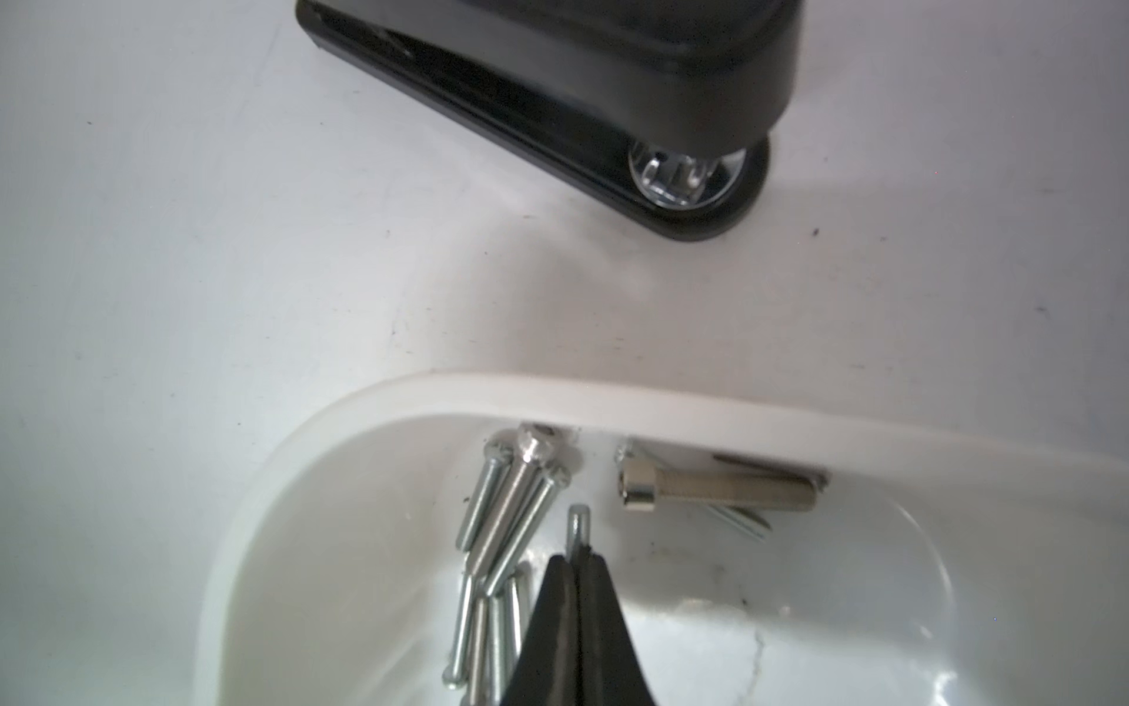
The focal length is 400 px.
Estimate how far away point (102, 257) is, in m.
0.158
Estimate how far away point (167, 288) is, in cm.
15.1
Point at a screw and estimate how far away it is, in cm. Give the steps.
Location: (500, 454)
Opposite edges: (465, 550), (501, 443)
Span in the image = √((501 - 465)² + (550 - 443)²) = 113 px
Actual span ≈ 3.3 cm
Depth = focal length × actual span / span in the image = 400 × 3.3 / 113 = 11.7 cm
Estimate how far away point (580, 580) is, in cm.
8.6
